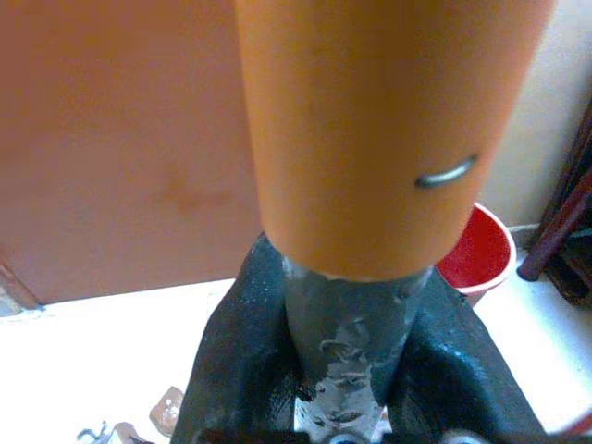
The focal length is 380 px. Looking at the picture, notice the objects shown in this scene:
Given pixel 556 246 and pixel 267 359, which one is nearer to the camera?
pixel 267 359

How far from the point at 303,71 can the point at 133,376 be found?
0.88 metres

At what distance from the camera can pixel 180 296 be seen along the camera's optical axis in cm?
90.0

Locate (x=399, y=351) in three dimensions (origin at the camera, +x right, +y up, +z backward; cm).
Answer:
(1.7, -2.2, -6.2)

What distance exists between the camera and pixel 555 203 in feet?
2.98

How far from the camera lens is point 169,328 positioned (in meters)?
0.85

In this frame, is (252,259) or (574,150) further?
(574,150)

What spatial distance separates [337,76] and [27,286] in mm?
1098

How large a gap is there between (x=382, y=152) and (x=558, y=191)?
1.05 m

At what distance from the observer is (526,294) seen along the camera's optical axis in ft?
3.04

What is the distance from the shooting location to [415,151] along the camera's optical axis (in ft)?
0.16

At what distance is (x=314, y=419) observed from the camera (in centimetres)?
7.4

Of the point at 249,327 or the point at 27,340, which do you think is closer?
the point at 249,327

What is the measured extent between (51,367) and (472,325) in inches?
38.26

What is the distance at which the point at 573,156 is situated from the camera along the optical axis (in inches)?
33.08

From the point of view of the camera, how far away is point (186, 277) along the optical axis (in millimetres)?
980

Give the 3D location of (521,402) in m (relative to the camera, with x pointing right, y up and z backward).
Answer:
(0.033, -0.027, -0.055)

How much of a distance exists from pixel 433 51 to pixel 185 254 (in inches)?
36.41

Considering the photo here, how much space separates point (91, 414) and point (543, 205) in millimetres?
1227

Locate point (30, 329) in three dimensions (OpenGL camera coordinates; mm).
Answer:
(-618, -249, -859)

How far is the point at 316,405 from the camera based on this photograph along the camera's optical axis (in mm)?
71
